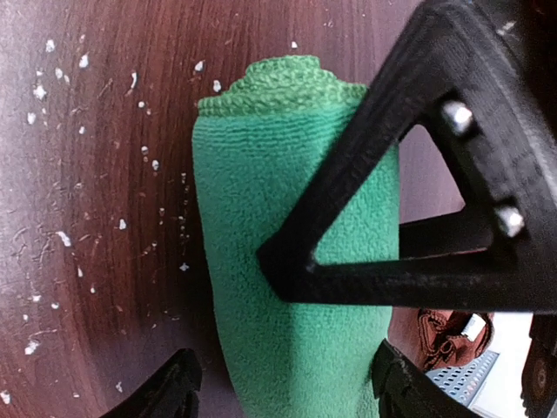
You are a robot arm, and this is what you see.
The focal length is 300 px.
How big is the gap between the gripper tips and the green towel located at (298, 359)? 1.6 centimeters
